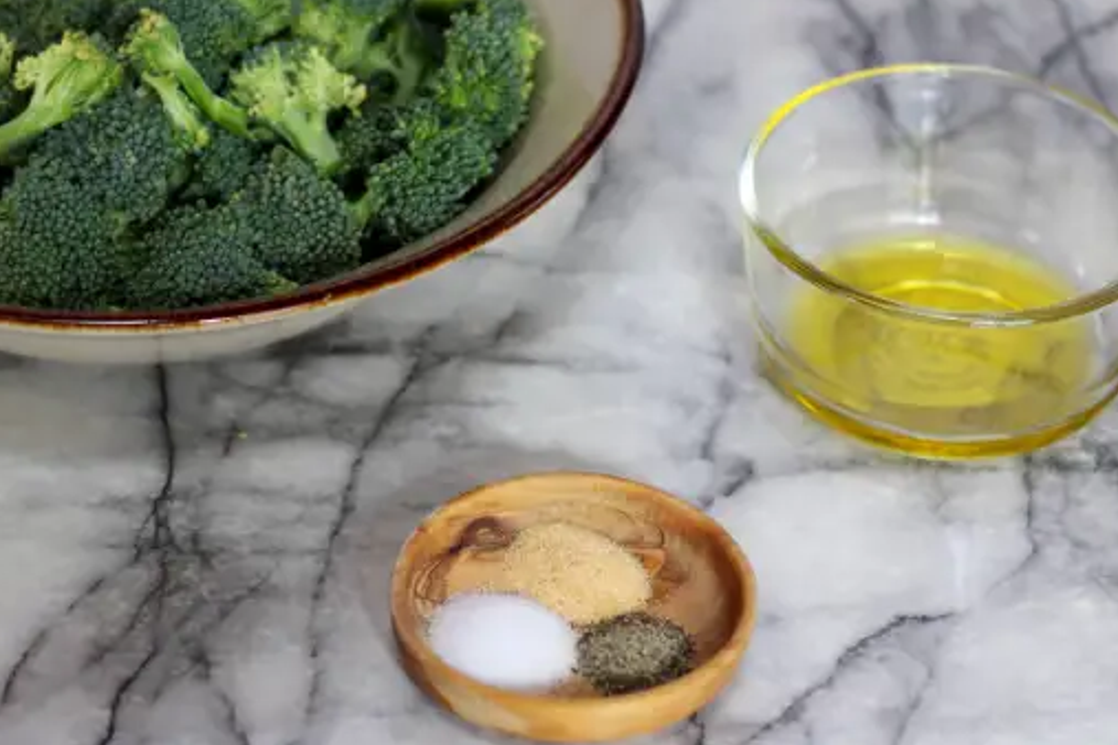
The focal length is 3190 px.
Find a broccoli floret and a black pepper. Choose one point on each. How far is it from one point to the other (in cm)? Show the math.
Broccoli floret: at (199, 261), depth ≈ 66.0 cm
Black pepper: at (633, 653), depth ≈ 61.7 cm
Offset in the image plane ≈ 11.6 cm
Depth offset = 66.0 − 61.7 = 4.3 cm
Total distance = √(offset in the image plane² + depth offset²) = √(11.6² + 4.3²) = 12.4 cm
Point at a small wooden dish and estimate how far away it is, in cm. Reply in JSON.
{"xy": [636, 525], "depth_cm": 64.6}
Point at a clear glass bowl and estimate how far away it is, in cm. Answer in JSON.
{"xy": [951, 254], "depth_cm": 73.9}
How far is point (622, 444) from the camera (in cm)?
68.9
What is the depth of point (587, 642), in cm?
62.1
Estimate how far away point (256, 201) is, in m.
0.672
